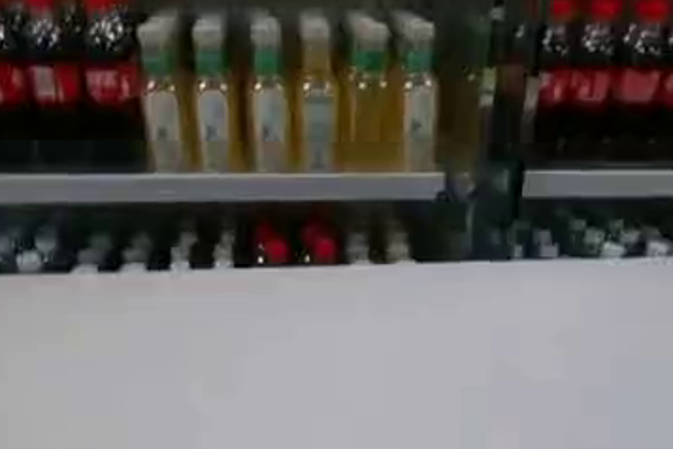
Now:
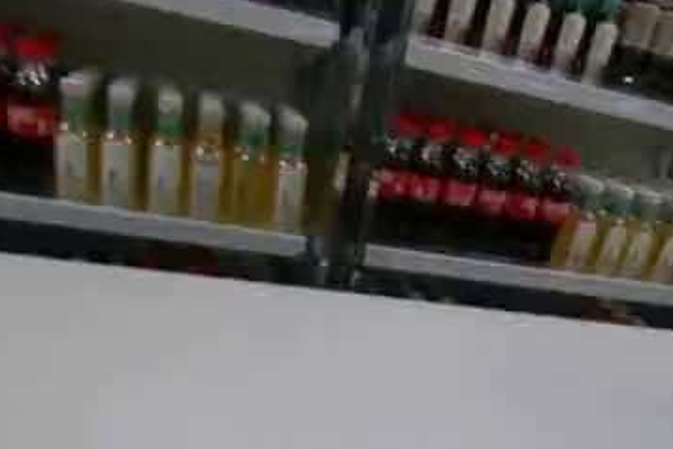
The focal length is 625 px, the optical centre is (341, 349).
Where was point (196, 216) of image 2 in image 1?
[311, 166]
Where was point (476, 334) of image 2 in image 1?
out of view
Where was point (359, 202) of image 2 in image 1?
[514, 118]
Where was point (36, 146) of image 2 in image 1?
[123, 112]
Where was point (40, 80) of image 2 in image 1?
[115, 33]
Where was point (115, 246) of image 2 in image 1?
[226, 213]
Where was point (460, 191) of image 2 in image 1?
[639, 82]
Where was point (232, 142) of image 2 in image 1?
[344, 68]
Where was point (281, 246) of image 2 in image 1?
[416, 188]
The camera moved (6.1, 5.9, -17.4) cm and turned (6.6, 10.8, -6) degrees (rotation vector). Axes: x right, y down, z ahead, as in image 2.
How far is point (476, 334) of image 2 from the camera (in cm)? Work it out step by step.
In image 1: out of view, so can't triangulate
Estimated depth ≈ 62.9 cm
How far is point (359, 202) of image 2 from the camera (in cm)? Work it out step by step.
In image 1: (514, 118)
Lens distortion: small
Corrected for the turn = (514, 118) rotated by (-6.6, -10.8, 6) degrees = (406, 215)
Disparity in x = 406 - 359 = 47 px
Pixels from centre = 406 - 341 = 65 px
Depth = (focal length × move right - pixels from centre × move ahead) / disparity = (625 × 6.1 - 65 × (-17.4)) / 47 = (3812.5 - (-1131)) / 47 = 4943.5 / 47 = 105.2 cm
